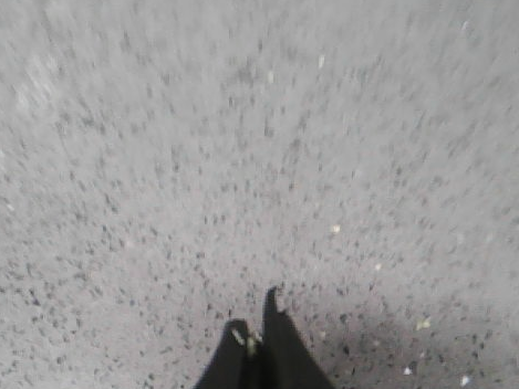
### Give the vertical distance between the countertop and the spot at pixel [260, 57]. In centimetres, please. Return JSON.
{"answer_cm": 0.0}

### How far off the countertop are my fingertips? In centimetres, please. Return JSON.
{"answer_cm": 7.0}

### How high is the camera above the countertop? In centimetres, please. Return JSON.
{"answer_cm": 19.0}

